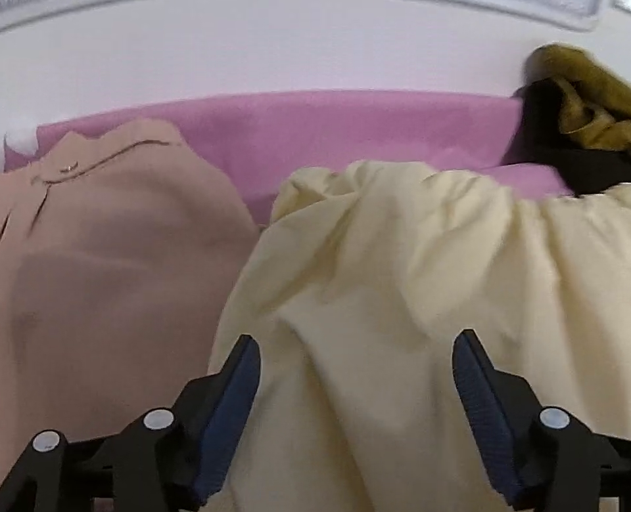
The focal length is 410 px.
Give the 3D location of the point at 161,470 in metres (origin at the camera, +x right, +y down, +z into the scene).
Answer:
(-0.031, 0.042, 0.067)

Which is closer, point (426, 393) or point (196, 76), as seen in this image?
point (426, 393)

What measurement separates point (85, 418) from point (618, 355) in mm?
228

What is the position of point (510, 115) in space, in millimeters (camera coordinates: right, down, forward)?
(206, -150, 377)

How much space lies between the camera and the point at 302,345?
145 millimetres

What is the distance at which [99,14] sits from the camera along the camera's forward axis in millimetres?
238

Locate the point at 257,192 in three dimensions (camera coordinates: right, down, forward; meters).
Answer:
(-0.051, -0.056, 0.349)

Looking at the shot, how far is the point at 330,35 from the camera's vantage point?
0.299 metres

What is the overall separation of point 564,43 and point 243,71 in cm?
34.2

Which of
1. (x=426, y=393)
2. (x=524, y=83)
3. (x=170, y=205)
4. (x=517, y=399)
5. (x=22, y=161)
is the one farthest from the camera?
(x=524, y=83)

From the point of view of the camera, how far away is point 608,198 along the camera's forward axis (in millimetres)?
251

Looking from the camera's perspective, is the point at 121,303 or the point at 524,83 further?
the point at 524,83

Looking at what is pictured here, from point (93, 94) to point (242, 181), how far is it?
0.507ft

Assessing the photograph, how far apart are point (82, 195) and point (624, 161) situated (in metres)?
0.450

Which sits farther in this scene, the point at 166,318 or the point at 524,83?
the point at 524,83

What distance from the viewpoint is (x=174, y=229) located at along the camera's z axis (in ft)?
0.701

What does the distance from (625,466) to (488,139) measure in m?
0.389

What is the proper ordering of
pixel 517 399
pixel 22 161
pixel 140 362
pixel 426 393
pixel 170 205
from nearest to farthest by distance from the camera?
pixel 517 399, pixel 426 393, pixel 140 362, pixel 170 205, pixel 22 161

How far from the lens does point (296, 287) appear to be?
0.553 feet

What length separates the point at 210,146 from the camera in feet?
1.055

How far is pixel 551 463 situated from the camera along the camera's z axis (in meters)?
0.061

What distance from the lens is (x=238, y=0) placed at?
262 millimetres

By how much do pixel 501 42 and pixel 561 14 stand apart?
0.086 meters
